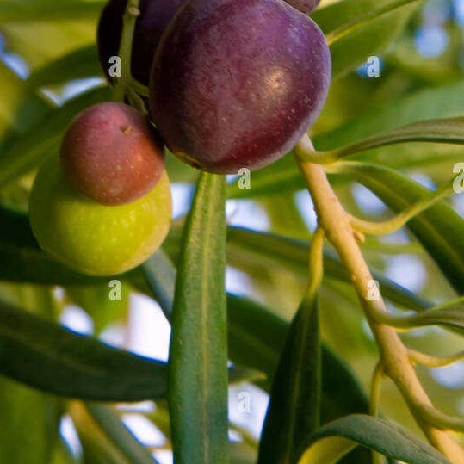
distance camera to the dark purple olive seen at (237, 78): 18 cm
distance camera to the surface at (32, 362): 24 cm
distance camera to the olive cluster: 18 cm
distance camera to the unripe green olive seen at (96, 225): 19 cm
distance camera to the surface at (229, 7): 18 cm
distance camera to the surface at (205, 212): 21 cm
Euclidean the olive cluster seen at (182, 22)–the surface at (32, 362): 8 cm
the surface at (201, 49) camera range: 18 cm
